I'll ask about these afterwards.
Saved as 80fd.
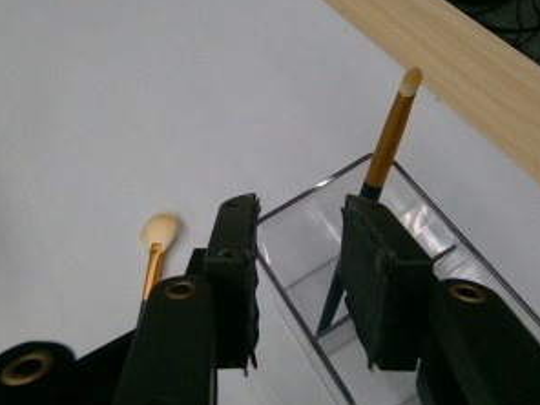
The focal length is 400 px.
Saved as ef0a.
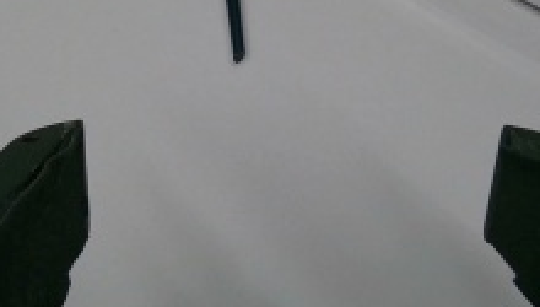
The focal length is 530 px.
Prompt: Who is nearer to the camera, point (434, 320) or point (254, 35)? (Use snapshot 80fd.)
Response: Point (434, 320)

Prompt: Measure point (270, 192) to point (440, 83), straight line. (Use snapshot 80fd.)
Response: 6.9 in

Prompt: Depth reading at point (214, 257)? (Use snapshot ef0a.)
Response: 6.5 in

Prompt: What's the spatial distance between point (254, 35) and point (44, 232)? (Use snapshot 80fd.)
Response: 8.5 in

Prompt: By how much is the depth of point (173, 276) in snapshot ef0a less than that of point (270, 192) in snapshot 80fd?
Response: 3.7 in

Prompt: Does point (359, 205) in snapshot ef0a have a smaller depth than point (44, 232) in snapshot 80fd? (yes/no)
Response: Yes

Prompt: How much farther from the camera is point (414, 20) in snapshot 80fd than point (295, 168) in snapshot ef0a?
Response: 6.5 in

